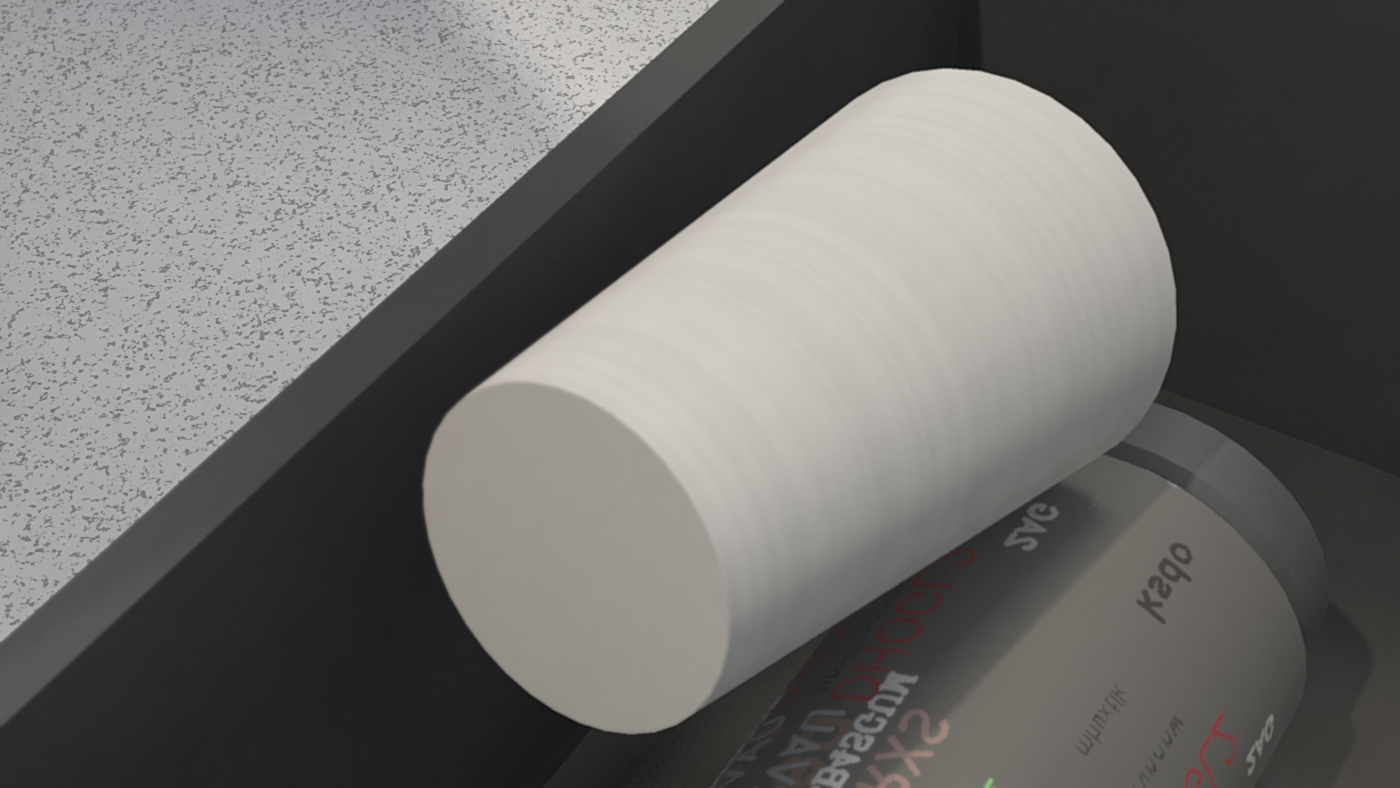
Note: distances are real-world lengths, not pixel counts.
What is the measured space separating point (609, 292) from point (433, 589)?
70 millimetres

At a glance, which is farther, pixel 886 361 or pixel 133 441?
pixel 133 441

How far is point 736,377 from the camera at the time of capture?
0.250 meters

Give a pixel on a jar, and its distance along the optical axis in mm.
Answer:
(1073, 639), 309 mm

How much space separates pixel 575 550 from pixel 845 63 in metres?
0.154

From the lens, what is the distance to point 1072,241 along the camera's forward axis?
292mm

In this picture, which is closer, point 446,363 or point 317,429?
point 317,429

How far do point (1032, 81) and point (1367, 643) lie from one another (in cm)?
12.6

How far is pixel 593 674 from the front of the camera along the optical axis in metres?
0.260

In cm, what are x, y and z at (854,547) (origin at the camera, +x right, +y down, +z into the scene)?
(1.9, 1.9, 25.9)

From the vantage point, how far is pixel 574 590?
25.6 cm

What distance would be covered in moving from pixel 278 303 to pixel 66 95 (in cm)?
10.9

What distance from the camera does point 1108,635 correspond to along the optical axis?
0.310 m

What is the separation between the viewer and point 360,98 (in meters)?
0.541

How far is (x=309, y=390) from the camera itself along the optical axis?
282 mm

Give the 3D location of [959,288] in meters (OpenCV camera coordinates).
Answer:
(0.034, -0.014, 0.275)

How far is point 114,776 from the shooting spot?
264 millimetres

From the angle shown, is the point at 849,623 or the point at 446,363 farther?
the point at 849,623
